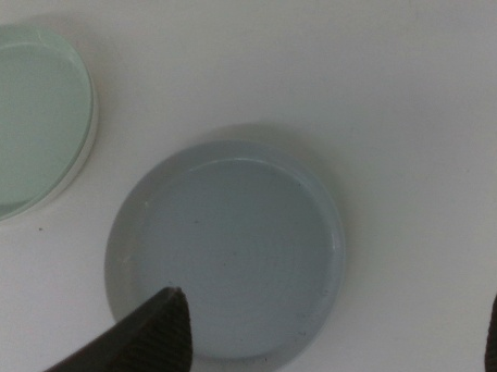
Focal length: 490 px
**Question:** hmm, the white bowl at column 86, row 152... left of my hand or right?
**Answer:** Left

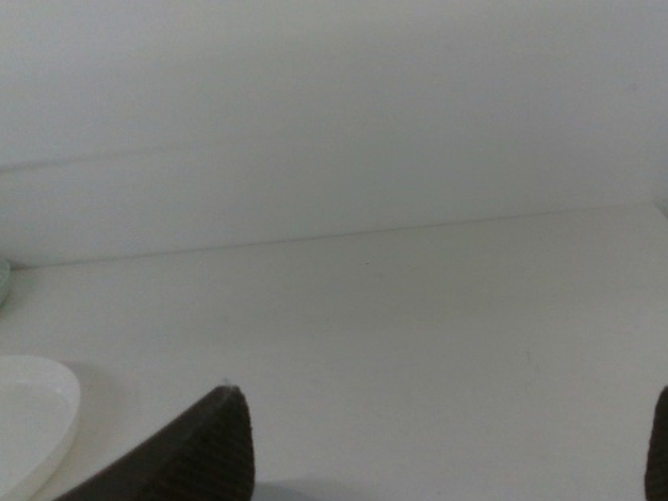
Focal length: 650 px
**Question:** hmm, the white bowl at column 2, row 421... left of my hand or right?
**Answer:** Left

